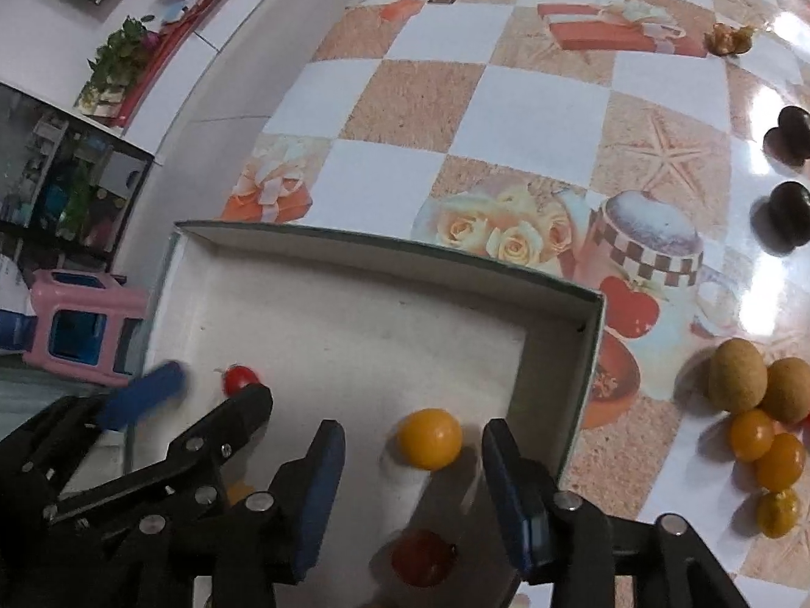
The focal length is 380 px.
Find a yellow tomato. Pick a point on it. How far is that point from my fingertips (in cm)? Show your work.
Where the fingertips would meet: pixel (415, 439), depth ≈ 12.9 cm
Yellow tomato: pixel (429, 438), depth ≈ 12.9 cm
Ahead = object depth − fingertip depth = 12.9 − 12.9 = 0.0 cm
Right of the fingertips ≈ 0.5 cm
Down from the fingertips ≈ 0.0 cm
Distance = √(ahead² + right² + down²) = √(0.0² + 0.5² + 0.0²) = 0.5 cm
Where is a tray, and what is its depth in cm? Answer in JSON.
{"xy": [594, 335], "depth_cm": 10.0}
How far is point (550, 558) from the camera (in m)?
0.07
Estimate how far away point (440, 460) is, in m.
0.13
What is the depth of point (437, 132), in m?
0.16
